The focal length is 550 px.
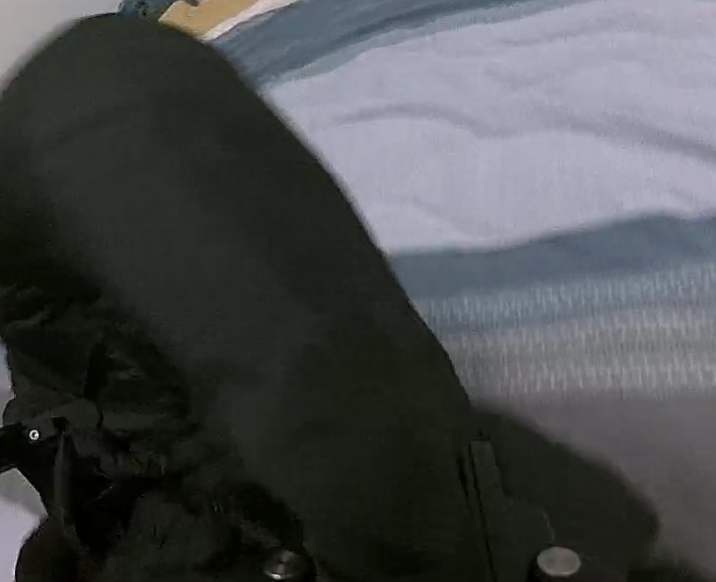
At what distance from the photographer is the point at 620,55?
1.215 ft

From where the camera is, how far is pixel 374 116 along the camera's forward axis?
1.626 feet

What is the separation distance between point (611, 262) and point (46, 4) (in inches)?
77.20

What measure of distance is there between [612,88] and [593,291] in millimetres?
180

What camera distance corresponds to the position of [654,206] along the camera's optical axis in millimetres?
285

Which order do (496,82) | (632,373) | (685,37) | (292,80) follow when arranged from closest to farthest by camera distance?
(632,373)
(685,37)
(496,82)
(292,80)

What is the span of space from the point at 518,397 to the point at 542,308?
2.14 inches

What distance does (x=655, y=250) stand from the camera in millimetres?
270

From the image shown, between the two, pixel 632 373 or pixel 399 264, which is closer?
pixel 632 373

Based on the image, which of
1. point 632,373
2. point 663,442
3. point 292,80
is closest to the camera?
point 663,442

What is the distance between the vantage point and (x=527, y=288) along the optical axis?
30.8 cm

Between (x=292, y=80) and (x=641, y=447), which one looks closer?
(x=641, y=447)

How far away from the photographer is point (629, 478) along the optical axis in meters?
0.217

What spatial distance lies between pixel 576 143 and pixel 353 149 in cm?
20.7

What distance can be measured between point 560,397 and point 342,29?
574 millimetres

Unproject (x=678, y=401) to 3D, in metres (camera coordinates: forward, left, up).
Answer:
(0.221, -0.149, -0.051)

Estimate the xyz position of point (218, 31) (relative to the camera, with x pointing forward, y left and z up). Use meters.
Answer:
(0.996, 0.292, 0.523)

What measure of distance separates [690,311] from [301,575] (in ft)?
0.794

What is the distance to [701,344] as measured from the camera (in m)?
0.227

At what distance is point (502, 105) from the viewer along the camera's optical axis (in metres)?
0.410

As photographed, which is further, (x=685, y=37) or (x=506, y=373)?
(x=685, y=37)

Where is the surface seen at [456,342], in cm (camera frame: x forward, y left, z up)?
(31.5, -5.7, -3.0)

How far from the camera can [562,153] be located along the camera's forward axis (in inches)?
13.75
